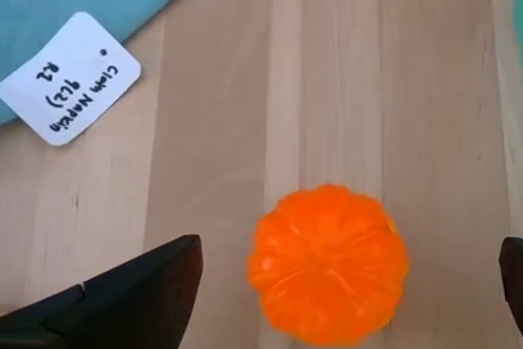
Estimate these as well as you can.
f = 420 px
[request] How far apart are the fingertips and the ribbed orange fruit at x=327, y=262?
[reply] 11 millimetres
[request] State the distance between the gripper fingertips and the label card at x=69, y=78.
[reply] 142 millimetres
